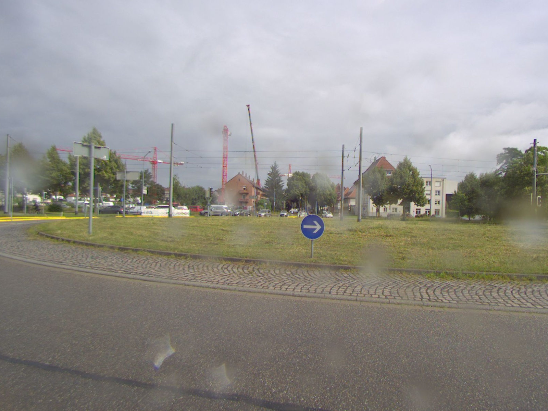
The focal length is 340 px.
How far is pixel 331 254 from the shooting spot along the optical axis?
801 centimetres

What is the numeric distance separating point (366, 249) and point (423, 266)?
77.9 inches

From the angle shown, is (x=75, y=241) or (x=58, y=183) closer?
(x=75, y=241)

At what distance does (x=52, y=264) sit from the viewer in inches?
298

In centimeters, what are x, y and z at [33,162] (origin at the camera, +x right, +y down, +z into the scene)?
(-4511, -781, 6599)

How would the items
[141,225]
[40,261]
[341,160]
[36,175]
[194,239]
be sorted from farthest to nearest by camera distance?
[36,175] → [341,160] → [141,225] → [194,239] → [40,261]

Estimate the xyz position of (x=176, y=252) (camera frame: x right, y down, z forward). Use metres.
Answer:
(-2.41, 1.12, 8.49)

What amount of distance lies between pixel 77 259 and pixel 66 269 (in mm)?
796

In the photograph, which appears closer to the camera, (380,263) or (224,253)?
(380,263)

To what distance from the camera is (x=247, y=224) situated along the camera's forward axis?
16483 mm

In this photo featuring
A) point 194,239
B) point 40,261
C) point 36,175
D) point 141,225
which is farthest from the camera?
point 36,175

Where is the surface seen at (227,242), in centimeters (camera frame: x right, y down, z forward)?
(-135, 104, 997)

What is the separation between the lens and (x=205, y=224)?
1650 centimetres

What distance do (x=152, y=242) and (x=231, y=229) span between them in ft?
13.7

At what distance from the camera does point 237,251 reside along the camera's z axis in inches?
322

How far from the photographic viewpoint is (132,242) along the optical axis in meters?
9.67

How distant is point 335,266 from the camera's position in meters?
7.29

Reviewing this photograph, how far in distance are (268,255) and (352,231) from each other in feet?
21.6

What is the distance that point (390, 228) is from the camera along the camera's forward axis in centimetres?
1540

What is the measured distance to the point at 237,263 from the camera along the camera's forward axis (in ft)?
24.8

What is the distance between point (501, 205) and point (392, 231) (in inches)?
2753

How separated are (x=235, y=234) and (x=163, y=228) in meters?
3.98

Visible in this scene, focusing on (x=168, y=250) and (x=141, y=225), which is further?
(x=141, y=225)
